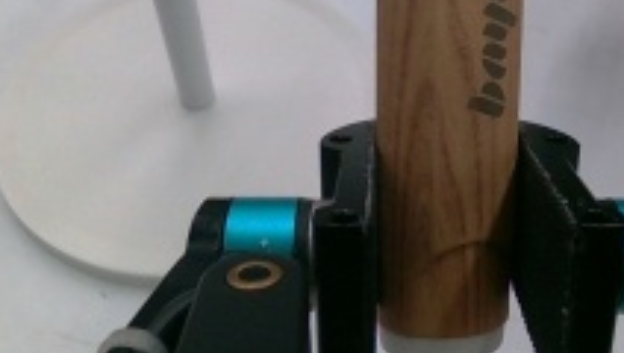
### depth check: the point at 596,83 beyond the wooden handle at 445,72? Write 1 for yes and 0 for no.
1

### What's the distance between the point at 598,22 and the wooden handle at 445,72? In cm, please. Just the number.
37.8

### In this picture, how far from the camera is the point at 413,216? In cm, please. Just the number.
8.0

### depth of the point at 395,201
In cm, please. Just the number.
8.1

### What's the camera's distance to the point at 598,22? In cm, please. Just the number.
40.2

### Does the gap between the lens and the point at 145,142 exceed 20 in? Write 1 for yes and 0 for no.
0

